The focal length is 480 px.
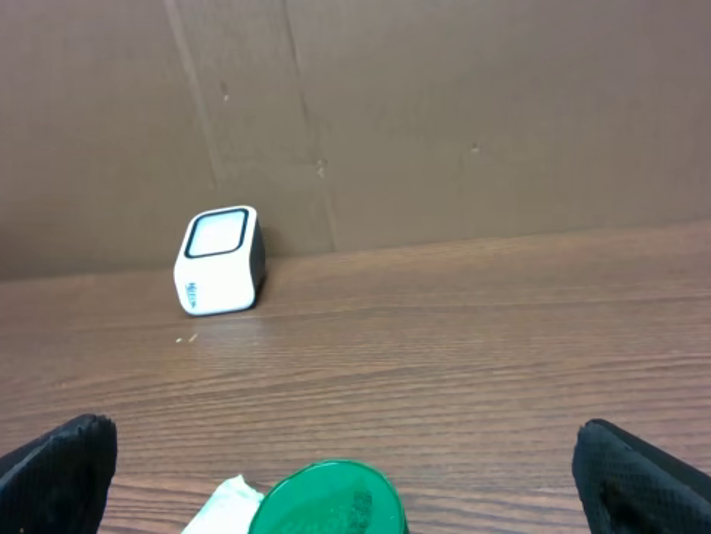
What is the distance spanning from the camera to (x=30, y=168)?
70.0 cm

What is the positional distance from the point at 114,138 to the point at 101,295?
21.8 cm

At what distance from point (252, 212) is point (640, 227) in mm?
463

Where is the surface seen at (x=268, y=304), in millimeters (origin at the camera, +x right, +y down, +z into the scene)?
(-100, 44, 556)

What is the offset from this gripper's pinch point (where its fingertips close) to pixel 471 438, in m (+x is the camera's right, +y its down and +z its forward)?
(0.081, 0.082, 0.235)

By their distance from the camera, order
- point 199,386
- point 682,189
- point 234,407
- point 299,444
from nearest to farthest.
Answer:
point 299,444 < point 234,407 < point 199,386 < point 682,189

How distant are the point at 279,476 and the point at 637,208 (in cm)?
49.5

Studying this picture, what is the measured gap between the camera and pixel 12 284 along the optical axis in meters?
0.764

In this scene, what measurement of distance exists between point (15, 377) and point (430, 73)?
559 millimetres

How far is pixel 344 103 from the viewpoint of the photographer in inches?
22.38

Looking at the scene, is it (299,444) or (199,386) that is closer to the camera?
(299,444)

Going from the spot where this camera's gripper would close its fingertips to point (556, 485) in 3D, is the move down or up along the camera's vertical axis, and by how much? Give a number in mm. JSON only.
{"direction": "down", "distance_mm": 95}

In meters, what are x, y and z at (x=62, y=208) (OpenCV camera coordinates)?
(-0.447, -0.089, 0.722)

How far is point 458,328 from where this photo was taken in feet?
1.474

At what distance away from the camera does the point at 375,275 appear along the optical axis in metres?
0.577

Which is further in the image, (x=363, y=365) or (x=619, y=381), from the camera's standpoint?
(x=363, y=365)

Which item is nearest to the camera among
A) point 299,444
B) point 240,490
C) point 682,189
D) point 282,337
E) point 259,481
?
point 240,490

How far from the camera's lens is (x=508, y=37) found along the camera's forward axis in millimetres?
506

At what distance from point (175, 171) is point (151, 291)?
0.548 feet

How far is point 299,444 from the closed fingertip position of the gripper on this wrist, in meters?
0.274

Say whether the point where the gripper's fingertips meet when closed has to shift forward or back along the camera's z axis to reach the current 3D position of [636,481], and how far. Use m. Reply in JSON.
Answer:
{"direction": "back", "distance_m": 0.019}

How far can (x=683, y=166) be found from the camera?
0.533 metres

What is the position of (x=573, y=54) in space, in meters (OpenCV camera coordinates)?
(0.228, -0.222, 0.502)

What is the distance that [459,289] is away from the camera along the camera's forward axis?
511mm

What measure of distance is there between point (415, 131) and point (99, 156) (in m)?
0.442

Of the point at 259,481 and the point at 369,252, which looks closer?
the point at 259,481

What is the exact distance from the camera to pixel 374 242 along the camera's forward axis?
646mm
